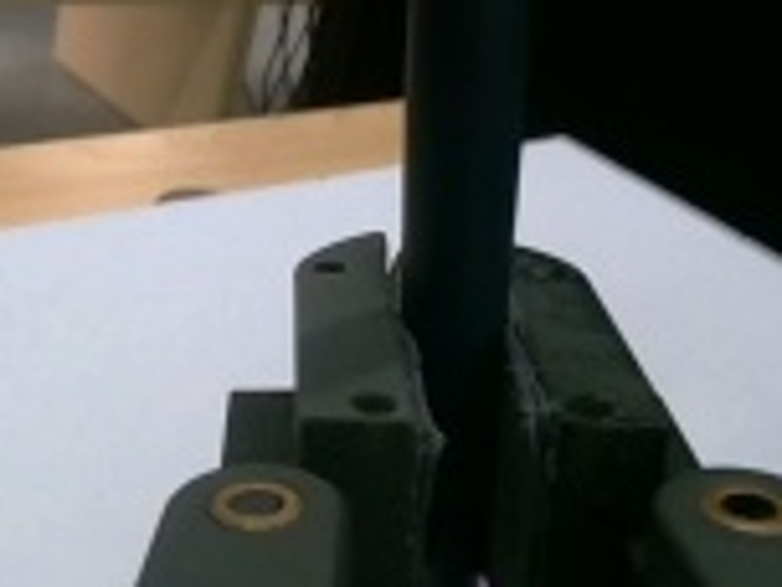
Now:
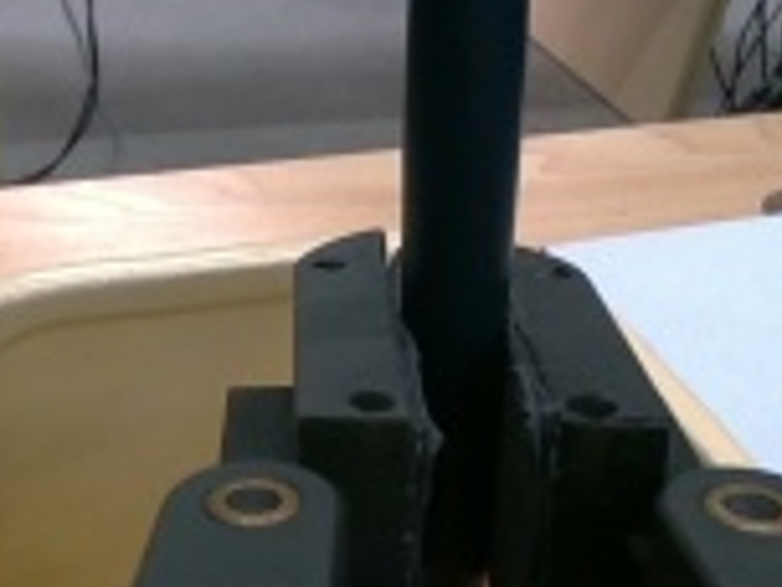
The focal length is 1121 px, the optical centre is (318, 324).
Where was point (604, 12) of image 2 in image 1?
[145, 52]
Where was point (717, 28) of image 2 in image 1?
[245, 65]
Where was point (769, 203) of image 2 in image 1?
[160, 199]
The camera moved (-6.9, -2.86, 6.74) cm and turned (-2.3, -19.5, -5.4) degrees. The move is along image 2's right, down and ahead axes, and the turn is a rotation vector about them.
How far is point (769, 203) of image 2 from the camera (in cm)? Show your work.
In image 1: (160, 199)
Lens distortion: small
Without the rotation = (160, 199) rotated by (2.3, 19.5, 5.4) degrees = (560, 155)
Disparity in x = 560 − 769 = -209 px
Pixels from centre = 560 − 318 = 242 px
Depth = (focal length × move right − pixels from centre × move ahead) / disparity = (1121 × (-6.9) − 242 × 6.74) / (-209) = (-7734.9 − 1631.08) / (-209) = -9365.98 / (-209) = 44.8 cm
